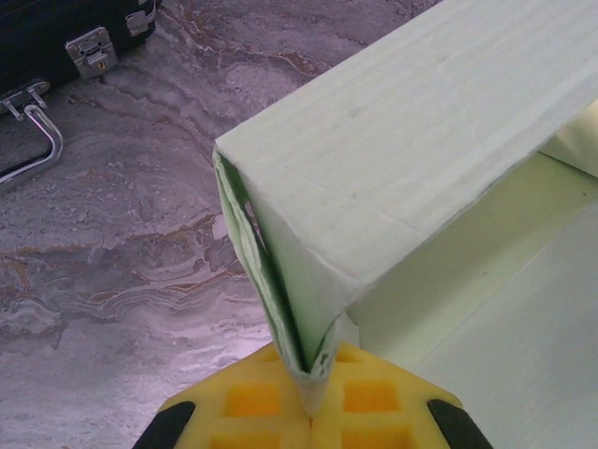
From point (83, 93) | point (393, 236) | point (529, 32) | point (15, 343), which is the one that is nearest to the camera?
point (393, 236)

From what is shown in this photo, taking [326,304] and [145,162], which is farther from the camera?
[145,162]

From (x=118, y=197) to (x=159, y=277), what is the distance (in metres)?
0.063

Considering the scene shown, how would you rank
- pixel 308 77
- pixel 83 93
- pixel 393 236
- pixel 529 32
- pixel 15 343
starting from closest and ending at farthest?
pixel 393 236
pixel 529 32
pixel 15 343
pixel 83 93
pixel 308 77

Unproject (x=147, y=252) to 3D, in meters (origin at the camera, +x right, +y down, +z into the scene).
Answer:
(-0.111, 0.019, 0.259)

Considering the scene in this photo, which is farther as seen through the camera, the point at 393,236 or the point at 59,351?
the point at 59,351

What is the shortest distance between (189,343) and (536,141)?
249 mm

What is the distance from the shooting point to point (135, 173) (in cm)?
26.2

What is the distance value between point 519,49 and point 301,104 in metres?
0.051

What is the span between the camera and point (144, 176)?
0.866 ft

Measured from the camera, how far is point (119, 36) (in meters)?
0.235

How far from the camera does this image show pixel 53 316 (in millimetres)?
238

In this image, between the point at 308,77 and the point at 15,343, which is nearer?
the point at 15,343

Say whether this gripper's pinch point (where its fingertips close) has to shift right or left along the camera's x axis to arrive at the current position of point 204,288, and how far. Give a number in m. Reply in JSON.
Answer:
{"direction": "left", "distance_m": 0.074}

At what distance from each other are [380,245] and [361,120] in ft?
0.089

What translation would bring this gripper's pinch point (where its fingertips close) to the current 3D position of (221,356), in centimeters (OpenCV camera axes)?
(-6.1, 6.0, 17.2)

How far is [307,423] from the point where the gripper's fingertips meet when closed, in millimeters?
36

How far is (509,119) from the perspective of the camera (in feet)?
0.238

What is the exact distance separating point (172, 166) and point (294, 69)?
0.130 metres

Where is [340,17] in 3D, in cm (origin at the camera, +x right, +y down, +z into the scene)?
(3.3, -18.6, 32.6)

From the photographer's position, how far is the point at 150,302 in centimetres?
25.6

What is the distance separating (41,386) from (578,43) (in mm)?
309

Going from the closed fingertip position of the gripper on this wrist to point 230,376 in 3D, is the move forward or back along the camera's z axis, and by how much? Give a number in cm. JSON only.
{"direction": "back", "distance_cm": 2.1}

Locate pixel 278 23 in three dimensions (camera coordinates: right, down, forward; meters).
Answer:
(-0.021, -0.170, 0.308)

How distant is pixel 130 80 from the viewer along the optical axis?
10.57 inches

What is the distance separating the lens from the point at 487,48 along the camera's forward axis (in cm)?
8.1

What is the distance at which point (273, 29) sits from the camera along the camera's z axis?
30.6 cm
